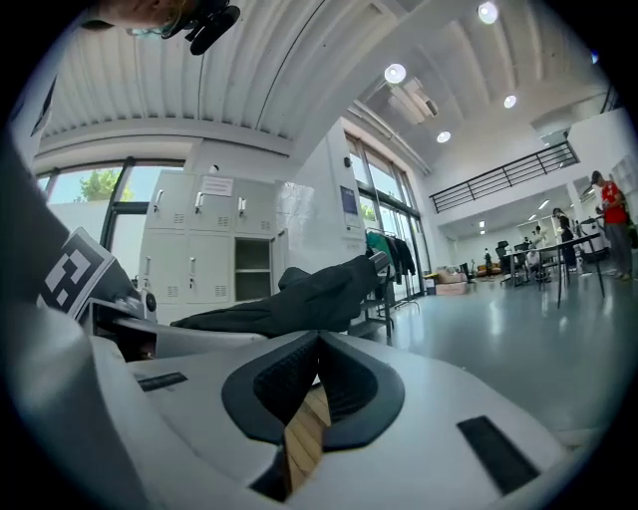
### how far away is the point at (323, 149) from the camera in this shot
Depth: 84.0 inches.

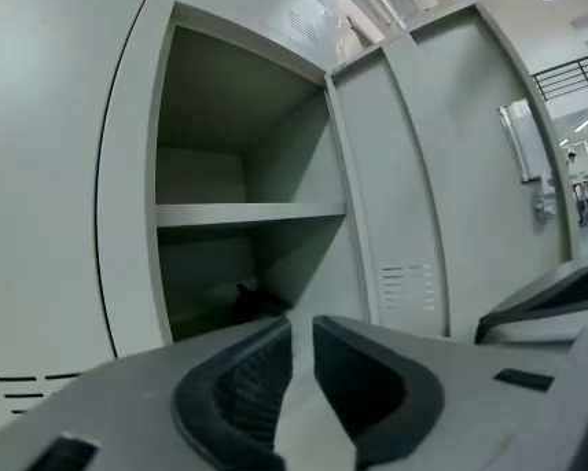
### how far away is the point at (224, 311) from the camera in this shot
Depth: 20.8 inches.

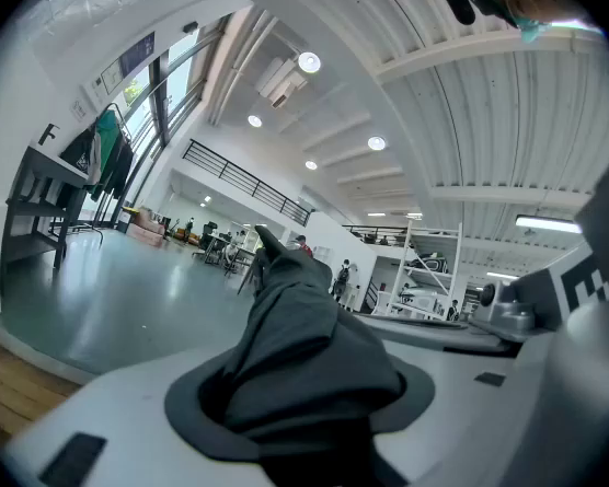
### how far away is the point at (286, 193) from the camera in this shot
Depth: 242.9 inches.

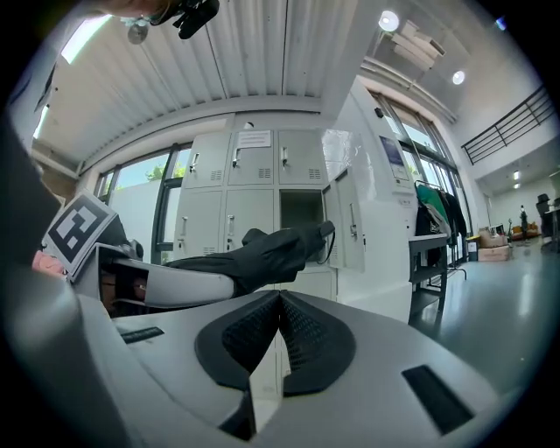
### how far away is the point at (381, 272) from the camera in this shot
Depth: 22.2 inches.

